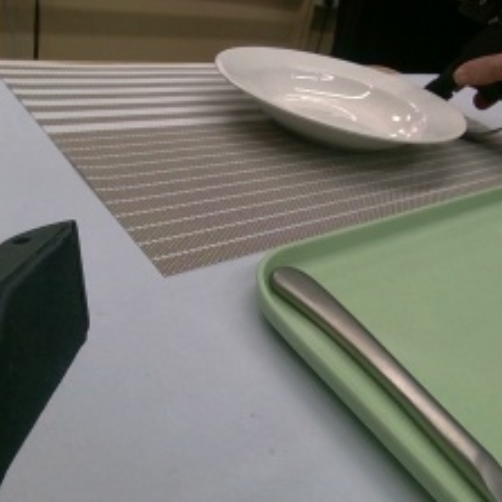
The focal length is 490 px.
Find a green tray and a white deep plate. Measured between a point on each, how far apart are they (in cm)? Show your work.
Green tray: pixel (435, 272), depth: about 25.8 cm
White deep plate: pixel (350, 104), depth: about 46.8 cm
Offset in the image plane: about 14.5 cm
Depth offset = 46.8 - 25.8 = 21.0 cm
Straight-line distance = sqrt(offset in the image plane^2 + depth offset^2) = sqrt(14.5^2 + 21.0^2) = 25.5 cm
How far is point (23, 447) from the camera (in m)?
0.140
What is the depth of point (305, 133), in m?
0.365
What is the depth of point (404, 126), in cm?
42.7
